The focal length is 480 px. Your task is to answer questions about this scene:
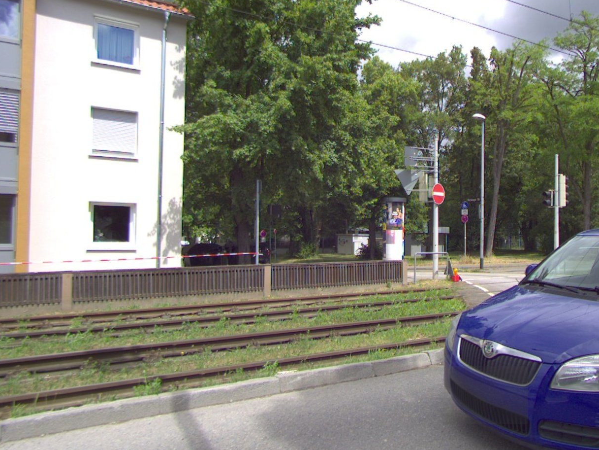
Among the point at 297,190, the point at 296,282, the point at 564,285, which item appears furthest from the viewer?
the point at 297,190

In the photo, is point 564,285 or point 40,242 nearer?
point 564,285

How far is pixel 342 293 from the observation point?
11185 millimetres

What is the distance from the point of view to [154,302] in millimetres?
10162

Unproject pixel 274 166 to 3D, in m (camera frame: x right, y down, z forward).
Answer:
(-0.78, -1.83, 15.94)

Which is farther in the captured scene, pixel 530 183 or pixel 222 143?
pixel 530 183

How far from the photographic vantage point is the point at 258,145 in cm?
1466

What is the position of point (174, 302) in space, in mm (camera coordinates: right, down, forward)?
(-2357, 1435, 9635)

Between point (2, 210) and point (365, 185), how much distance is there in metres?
20.6

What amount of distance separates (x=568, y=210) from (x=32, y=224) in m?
34.2

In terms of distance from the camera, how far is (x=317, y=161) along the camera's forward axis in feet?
47.5

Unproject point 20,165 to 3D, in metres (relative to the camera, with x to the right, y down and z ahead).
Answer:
(-7.34, -1.52, 13.71)

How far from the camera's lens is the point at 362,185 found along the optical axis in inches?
1211

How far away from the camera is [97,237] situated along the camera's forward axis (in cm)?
1528

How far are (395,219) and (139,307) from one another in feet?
74.5

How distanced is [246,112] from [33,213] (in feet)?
21.2

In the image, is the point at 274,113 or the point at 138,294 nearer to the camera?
the point at 138,294

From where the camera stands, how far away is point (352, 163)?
16824 millimetres

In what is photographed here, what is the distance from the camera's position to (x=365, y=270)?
12545mm

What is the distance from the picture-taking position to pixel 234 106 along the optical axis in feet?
51.2

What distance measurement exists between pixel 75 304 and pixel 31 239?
220 inches

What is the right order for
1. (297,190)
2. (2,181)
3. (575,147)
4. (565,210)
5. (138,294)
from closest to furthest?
(138,294) < (2,181) < (297,190) < (575,147) < (565,210)

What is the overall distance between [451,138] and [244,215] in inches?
899
